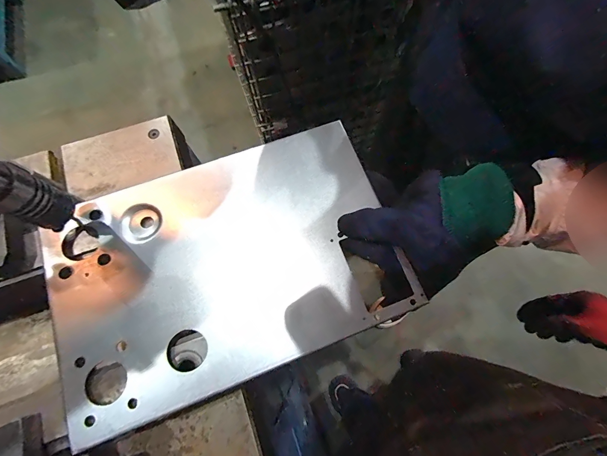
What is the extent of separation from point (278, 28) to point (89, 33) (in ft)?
4.59

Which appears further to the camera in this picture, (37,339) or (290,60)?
(290,60)

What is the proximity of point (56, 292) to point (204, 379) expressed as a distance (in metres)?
0.15

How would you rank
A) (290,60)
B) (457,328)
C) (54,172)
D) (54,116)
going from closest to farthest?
(54,172), (290,60), (457,328), (54,116)

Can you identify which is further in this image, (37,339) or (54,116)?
(54,116)

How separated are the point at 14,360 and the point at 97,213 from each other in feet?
0.64

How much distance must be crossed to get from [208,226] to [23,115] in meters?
1.48

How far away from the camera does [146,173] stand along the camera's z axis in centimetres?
41.7

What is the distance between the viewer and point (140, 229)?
0.988ft

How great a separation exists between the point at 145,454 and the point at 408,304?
0.30 m

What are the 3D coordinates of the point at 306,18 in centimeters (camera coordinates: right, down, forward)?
(0.6, -36.1, 53.5)

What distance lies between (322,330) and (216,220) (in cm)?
14.1

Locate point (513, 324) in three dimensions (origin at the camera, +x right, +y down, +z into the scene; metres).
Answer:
(0.699, 0.321, 1.013)

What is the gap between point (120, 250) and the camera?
0.965 ft

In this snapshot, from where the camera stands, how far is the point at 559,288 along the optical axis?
0.99 meters

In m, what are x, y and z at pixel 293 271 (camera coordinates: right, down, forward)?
(-0.009, 0.040, 0.288)

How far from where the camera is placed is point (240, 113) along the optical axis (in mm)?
1371

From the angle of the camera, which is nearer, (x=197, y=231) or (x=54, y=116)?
(x=197, y=231)

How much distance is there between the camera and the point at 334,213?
0.966 feet

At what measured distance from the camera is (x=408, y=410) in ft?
1.54

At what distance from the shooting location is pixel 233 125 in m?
1.37

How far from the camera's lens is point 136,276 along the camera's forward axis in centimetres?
28.7

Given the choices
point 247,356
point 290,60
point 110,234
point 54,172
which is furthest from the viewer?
point 290,60
